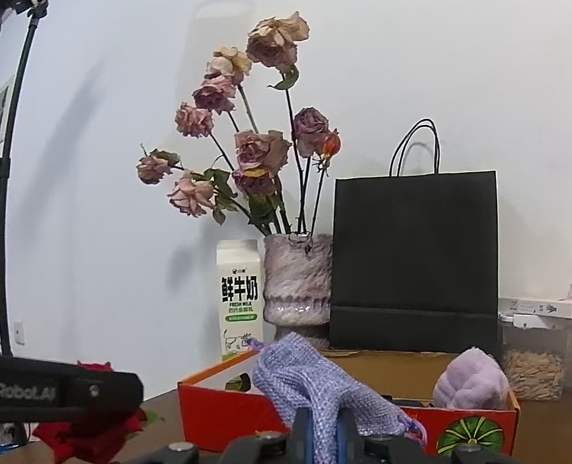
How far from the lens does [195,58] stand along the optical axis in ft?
3.149

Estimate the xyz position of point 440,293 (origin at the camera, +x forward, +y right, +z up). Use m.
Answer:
(0.539, 0.215, -0.081)

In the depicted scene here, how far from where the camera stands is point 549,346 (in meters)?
0.467

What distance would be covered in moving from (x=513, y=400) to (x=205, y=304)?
0.701 m

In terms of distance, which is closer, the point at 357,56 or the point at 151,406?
the point at 151,406

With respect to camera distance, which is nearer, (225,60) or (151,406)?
(151,406)

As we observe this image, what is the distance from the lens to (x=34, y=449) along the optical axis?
1.136ft

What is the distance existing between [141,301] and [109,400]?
3.001ft

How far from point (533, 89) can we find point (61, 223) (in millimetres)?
1316

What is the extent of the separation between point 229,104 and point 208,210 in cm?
17.7

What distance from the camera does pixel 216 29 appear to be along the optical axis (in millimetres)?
940

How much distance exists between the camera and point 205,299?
884 mm

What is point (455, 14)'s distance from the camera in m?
0.661

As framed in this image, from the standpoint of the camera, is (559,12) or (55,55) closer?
(559,12)

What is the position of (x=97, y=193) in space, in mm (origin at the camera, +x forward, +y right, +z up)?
(1109, -546, 134)

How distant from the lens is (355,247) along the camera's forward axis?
613 mm

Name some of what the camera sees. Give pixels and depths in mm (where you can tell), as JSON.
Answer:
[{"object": "lavender knitted drawstring pouch", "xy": [322, 398]}, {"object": "box", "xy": [223, 414], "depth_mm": 363}, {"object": "light stand", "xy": [1, 208], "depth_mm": 715}]

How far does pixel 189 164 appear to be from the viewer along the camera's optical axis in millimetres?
933
